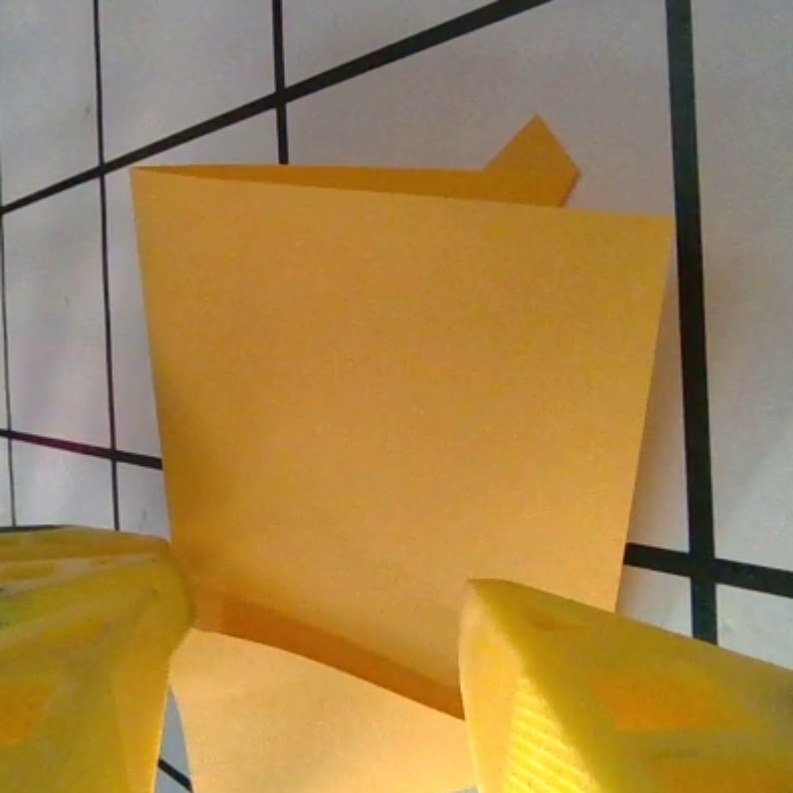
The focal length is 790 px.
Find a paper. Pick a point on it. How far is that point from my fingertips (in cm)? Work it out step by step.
Where the fingertips would meet: at (309, 626), depth ~ 9.3 cm
Paper: at (401, 357), depth ~ 13.9 cm
Forward = object depth - fingertip depth = 13.9 - 9.3 = 4.6 cm
Right of the fingertips ~ 1.7 cm
Down from the fingertips ~ -3.0 cm
Straight-line distance = sqrt(forward**2 + right**2 + down**2) = sqrt(4.6**2 + 1.7**2 + (-3.0)**2) = 5.7 cm
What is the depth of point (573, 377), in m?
0.126
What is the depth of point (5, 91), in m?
0.346
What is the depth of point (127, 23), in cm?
26.1
